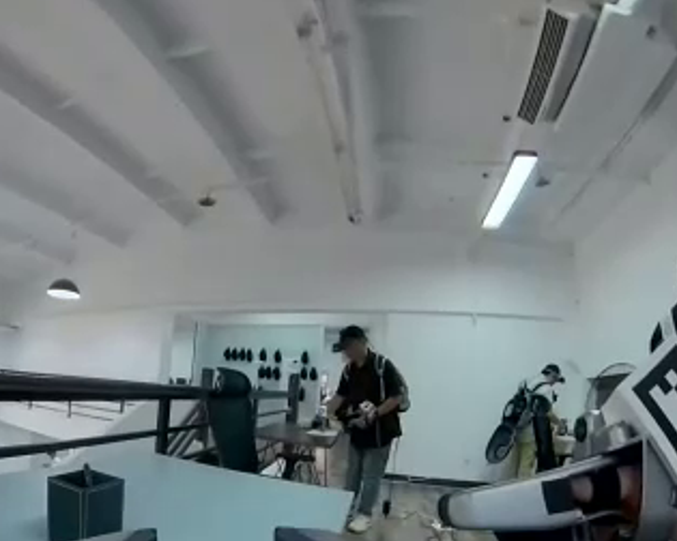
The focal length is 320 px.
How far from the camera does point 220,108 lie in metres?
3.17

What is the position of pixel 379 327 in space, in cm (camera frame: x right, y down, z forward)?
(58.1, 76.9, 466.5)

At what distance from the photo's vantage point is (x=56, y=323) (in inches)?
191.85

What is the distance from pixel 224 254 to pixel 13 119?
3463 mm

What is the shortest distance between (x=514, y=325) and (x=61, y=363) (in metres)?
7.69

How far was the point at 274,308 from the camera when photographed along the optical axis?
4760mm

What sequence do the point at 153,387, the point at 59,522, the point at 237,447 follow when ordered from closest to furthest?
the point at 59,522
the point at 153,387
the point at 237,447

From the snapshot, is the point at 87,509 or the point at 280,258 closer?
the point at 87,509

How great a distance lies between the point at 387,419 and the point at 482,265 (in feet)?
9.99

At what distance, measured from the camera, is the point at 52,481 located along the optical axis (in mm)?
277

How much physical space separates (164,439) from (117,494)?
1159 millimetres

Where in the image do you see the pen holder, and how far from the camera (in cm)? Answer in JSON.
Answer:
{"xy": [84, 503], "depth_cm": 26.8}

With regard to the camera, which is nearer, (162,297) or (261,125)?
(261,125)

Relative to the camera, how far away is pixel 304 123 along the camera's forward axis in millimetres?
3488

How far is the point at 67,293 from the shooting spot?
12.236 feet

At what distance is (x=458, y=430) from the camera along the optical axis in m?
3.99

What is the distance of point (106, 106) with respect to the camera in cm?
283.3

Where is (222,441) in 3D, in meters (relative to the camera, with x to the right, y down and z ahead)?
(-0.562, 0.864, 1.429)
